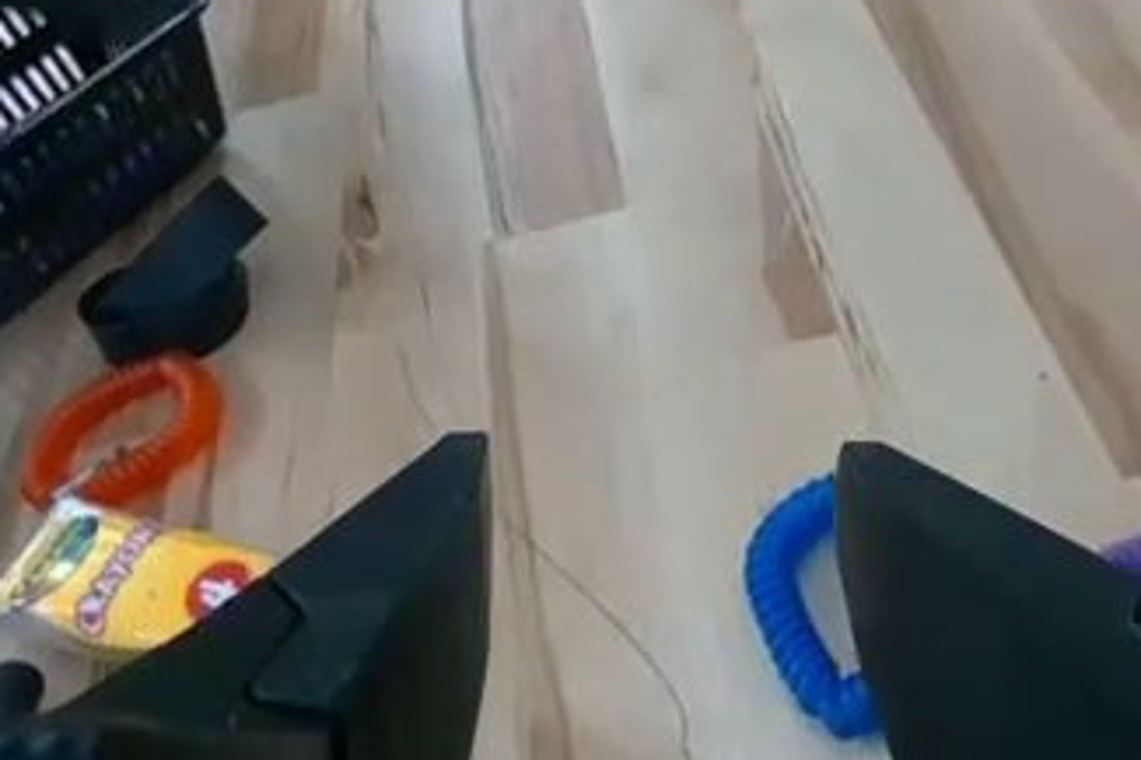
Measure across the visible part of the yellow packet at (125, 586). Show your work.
Physical size ≈ 3.2 cm
Endpoints: (108, 656), (143, 520)
Size in pixels = √((143 − 108)² + (656 − 520)²) = 140 px
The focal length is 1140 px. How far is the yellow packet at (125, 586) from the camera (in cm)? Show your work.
Distance from the camera = focal length × physical size ÷ size in pixels = 1140 × 3.2 ÷ 140 = 26.1 cm
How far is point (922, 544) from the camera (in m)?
0.087
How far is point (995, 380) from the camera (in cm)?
25.7
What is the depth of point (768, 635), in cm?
22.4
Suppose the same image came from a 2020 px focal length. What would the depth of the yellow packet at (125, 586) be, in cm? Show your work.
Distance from the camera = focal length × physical size ÷ size in pixels = 2020 × 3.2 ÷ 140 = 46.2 cm
